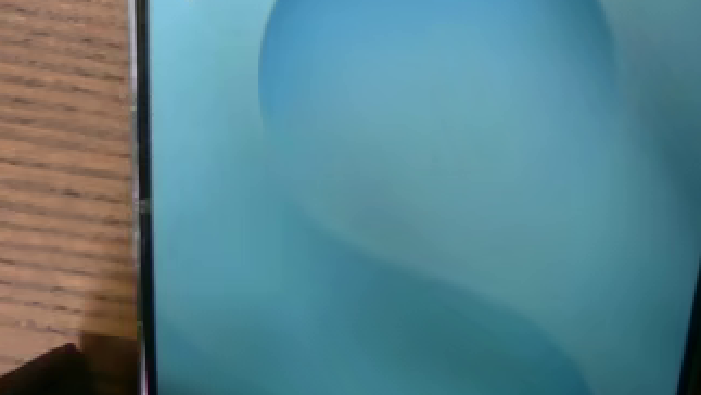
The distance separating the surface at (x=87, y=393) and the surface at (x=500, y=194) is roughly 61 mm.
Seen from the camera, the surface at (x=163, y=207) lies at a depth of 91 mm.
The distance from the surface at (x=682, y=16) to the surface at (x=133, y=350) is 85 mm.
From the viewpoint of this photo, the surface at (x=87, y=393) is 101 mm away.
By my estimate, the surface at (x=500, y=194) is 85 mm from the camera.
Relative to the camera, the surface at (x=133, y=350) sits at a depth of 105 mm.
